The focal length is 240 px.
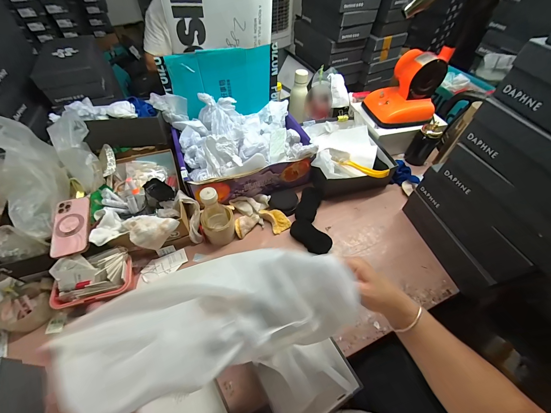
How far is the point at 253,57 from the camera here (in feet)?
2.291

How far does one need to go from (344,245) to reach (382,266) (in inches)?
4.37

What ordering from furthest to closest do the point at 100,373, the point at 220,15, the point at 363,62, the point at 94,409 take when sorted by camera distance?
the point at 363,62, the point at 220,15, the point at 100,373, the point at 94,409

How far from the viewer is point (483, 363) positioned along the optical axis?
32.0 cm

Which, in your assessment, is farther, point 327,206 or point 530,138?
point 327,206

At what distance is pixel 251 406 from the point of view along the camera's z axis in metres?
0.472

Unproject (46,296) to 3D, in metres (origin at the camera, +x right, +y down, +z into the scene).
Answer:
(-0.521, 0.204, 0.535)

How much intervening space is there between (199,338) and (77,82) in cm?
91.6

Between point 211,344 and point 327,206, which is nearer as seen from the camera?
point 211,344

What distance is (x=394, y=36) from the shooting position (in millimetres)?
908

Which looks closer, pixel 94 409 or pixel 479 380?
pixel 94 409

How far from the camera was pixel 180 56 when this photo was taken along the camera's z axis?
65.2 cm

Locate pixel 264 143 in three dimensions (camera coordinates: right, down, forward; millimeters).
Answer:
(-30, -178, 666)

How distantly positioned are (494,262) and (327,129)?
24.85 inches

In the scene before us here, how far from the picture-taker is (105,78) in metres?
0.849

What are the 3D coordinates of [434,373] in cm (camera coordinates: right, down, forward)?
(22.4, 23.5, 33.1)

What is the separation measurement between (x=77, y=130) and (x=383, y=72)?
1175 millimetres

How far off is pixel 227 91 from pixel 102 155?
0.421 meters

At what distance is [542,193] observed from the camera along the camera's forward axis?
1.366 feet

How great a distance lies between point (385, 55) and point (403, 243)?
0.800 metres

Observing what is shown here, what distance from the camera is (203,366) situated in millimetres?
225

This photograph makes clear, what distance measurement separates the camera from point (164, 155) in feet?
2.486

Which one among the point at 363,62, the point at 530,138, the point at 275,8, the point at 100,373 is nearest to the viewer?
the point at 100,373
